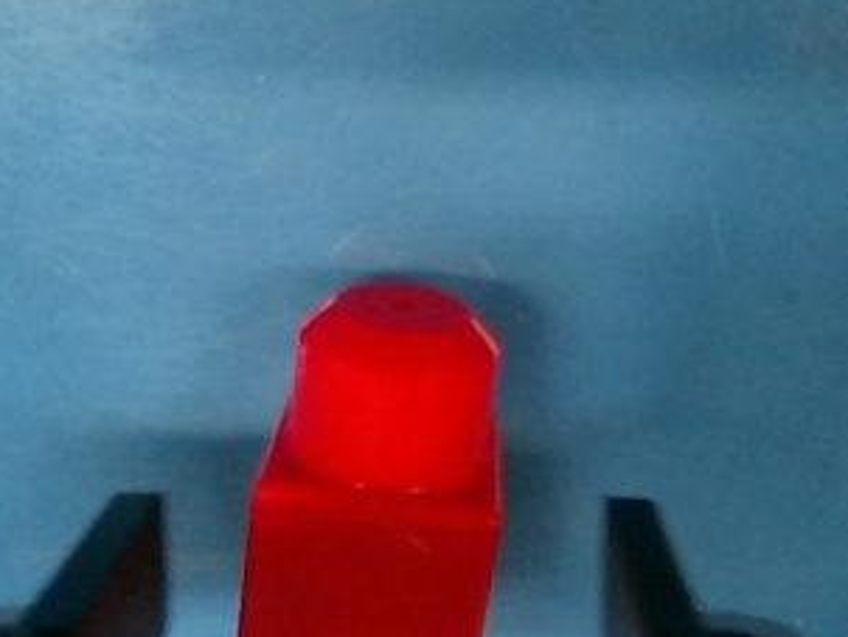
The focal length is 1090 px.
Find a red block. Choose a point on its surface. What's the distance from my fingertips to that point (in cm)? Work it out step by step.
Where the fingertips would meet: pixel (381, 589), depth ~ 16.4 cm
Red block: pixel (372, 554), depth ~ 13.3 cm
Forward = object depth - fingertip depth = 13.3 - 16.4 = -3.1 cm
Right of the fingertips ~ 0.1 cm
Down from the fingertips ~ -1.6 cm
Distance = sqrt(forward**2 + right**2 + down**2) = sqrt((-3.1)**2 + 0.1**2 + (-1.6)**2) = 3.5 cm
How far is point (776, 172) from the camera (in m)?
0.152
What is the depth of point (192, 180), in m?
0.154
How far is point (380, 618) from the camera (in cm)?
13.5
